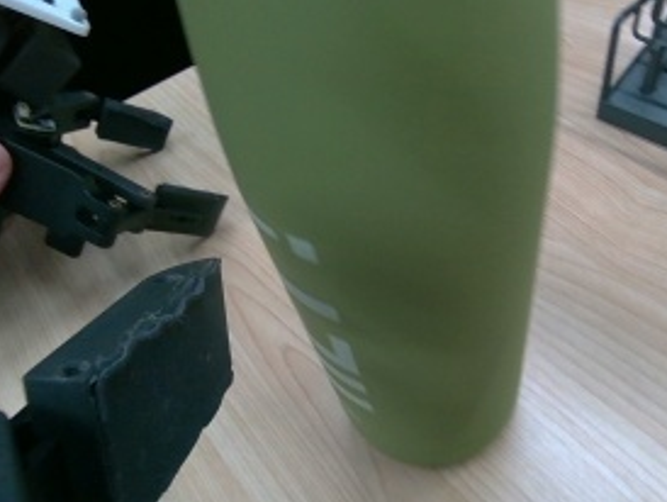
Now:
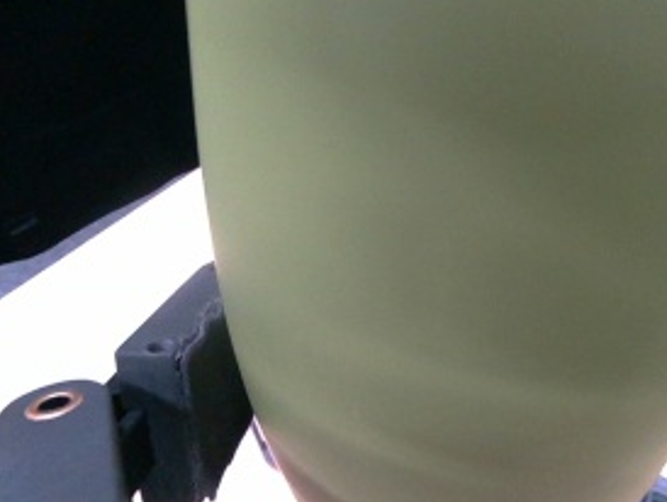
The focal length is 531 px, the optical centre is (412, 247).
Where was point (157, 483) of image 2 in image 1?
on the gripper
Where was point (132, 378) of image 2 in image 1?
on the gripper
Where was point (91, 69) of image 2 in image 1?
out of view
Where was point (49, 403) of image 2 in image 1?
on the gripper
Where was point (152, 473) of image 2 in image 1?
on the gripper
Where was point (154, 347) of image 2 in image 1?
on the gripper
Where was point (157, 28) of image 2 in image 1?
out of view
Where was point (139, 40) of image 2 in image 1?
out of view
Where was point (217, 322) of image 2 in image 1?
on the gripper
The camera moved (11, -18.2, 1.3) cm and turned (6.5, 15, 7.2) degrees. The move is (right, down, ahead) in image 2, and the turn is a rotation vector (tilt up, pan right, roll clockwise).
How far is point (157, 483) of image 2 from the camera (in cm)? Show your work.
Same point in image 1: it moves with the camera, so can't triangulate
Estimated depth ≈ 7.2 cm
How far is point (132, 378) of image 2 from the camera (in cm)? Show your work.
Same point in image 1: it moves with the camera, so can't triangulate
Estimated depth ≈ 6.7 cm
